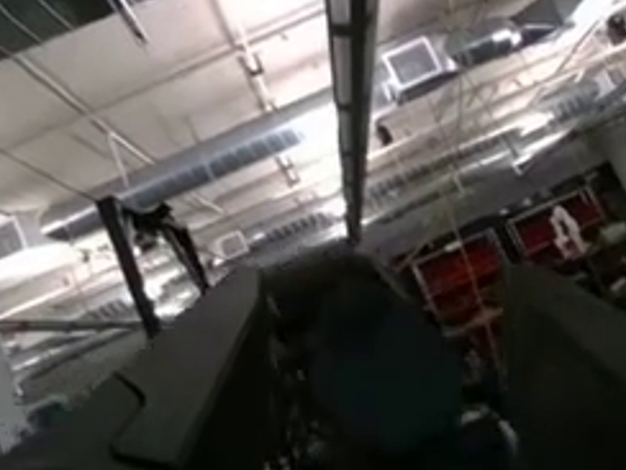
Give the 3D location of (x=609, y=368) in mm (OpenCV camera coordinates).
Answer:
(27, 12, 76)

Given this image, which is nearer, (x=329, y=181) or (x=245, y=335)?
(x=245, y=335)

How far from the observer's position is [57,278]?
537.1cm

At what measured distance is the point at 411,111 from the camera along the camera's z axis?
218.18 inches

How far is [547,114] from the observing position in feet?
17.90

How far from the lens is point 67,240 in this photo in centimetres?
527.9

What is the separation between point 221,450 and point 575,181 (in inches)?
221.22

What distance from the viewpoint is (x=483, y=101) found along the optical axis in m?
5.51

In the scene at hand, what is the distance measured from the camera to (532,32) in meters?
5.03

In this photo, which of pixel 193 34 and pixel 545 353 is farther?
pixel 193 34

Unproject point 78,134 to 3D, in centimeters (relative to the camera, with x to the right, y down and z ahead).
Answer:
(-128.7, -55.0, 448.6)

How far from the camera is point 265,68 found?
459.0 centimetres

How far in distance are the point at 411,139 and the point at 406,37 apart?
2.522ft

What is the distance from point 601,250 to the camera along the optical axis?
5325mm

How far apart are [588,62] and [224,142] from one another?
247.5 centimetres

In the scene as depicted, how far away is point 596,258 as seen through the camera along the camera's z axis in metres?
5.33

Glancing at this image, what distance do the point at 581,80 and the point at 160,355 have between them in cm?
576.3

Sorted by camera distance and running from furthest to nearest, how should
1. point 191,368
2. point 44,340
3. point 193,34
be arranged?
point 44,340
point 193,34
point 191,368

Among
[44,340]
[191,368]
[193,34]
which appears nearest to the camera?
[191,368]

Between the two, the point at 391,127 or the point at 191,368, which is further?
the point at 391,127

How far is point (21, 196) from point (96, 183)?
0.46 metres

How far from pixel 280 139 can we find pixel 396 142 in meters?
0.88

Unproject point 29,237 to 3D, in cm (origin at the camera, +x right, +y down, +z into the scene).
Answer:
(-179.5, 1.2, 522.0)
